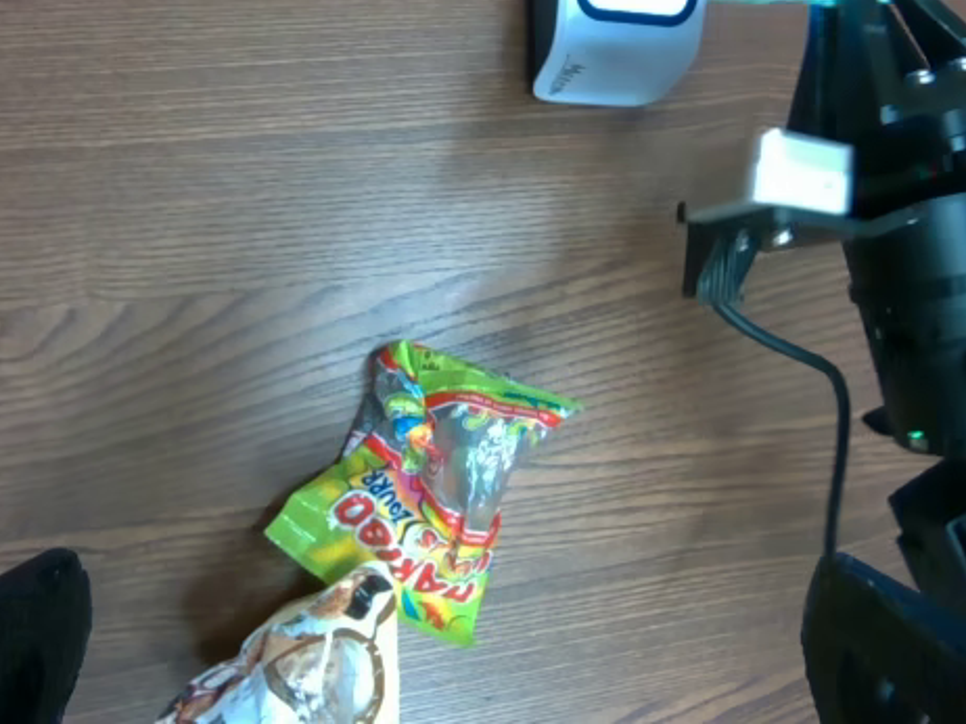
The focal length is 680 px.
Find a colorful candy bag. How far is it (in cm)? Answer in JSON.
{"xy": [400, 505], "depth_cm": 36.8}
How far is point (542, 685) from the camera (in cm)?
41.9
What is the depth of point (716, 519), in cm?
44.7
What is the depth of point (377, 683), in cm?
35.2
